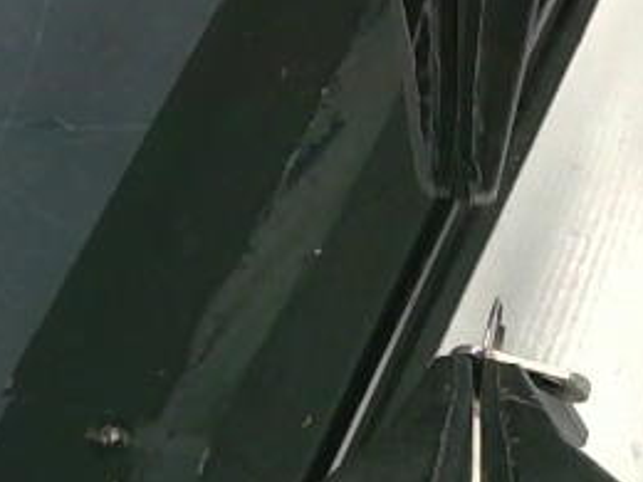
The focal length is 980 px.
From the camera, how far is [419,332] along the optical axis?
340 millimetres

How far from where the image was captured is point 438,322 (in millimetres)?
337

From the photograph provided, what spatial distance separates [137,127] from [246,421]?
14.2 cm

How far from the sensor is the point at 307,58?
1.322 feet

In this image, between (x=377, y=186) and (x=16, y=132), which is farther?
(x=16, y=132)

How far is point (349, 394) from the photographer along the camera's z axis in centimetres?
34.1

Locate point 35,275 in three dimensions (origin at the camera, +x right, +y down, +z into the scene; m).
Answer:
(-0.112, 0.014, 0.416)

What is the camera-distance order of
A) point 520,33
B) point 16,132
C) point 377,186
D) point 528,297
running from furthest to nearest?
point 16,132
point 377,186
point 528,297
point 520,33

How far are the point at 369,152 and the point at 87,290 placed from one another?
12.4 cm

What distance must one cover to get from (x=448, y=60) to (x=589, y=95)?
0.754 feet

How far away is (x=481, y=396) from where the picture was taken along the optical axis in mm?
131

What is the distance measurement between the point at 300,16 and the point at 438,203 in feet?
0.365

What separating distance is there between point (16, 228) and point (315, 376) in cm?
15.7

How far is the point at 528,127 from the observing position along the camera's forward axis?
352mm

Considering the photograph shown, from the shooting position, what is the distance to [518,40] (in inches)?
5.07

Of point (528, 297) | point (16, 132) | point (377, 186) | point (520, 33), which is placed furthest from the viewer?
point (16, 132)

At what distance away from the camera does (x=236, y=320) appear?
0.369 m

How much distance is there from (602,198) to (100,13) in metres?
0.250

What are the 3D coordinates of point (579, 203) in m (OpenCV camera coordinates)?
(0.090, -0.013, 0.331)

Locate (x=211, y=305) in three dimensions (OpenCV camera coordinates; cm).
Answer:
(-3.9, 2.4, 37.6)

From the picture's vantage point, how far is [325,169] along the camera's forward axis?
0.379 metres

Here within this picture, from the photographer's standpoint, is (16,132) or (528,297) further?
(16,132)

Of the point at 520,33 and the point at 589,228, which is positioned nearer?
the point at 520,33
